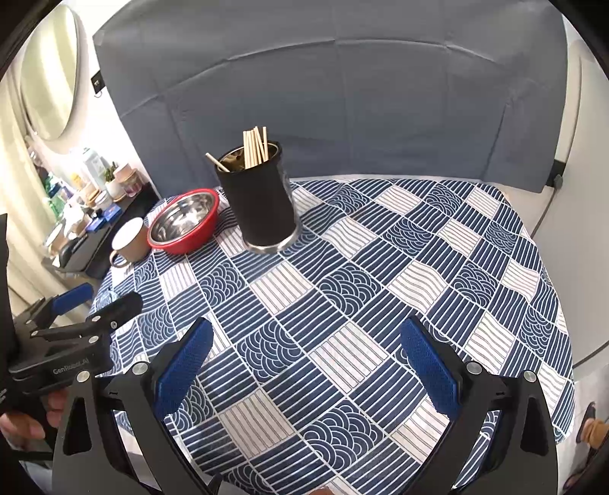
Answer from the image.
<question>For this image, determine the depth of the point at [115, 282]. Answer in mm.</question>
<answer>Approximately 433 millimeters.</answer>
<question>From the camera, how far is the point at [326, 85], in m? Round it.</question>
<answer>Approximately 0.36 meters.</answer>
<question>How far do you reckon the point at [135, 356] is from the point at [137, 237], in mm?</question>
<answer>Approximately 259 millimeters.</answer>
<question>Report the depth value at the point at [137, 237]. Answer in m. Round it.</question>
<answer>Approximately 0.43 meters.</answer>
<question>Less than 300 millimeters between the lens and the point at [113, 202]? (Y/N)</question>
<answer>N.</answer>
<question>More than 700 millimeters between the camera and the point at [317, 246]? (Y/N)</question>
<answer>N.</answer>
